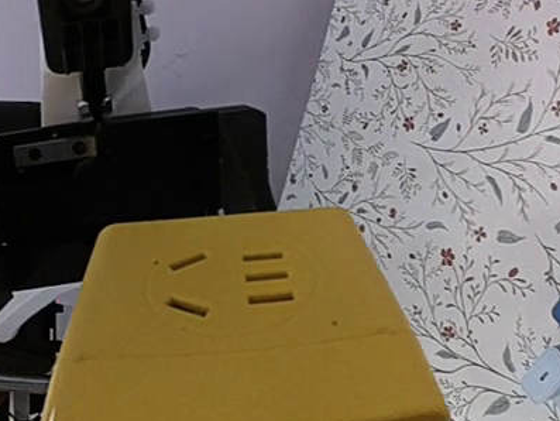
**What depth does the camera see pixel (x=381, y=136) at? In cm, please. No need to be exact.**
Depth: 58 cm.

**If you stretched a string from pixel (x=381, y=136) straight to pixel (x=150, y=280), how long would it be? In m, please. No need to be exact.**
0.53 m or so.

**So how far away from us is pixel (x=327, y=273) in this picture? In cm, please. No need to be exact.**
Estimated at 8 cm.

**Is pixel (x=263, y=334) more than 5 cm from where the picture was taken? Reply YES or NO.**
YES

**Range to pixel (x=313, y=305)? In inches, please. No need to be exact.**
Roughly 3 in.

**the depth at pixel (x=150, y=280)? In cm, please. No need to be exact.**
That's 8 cm.

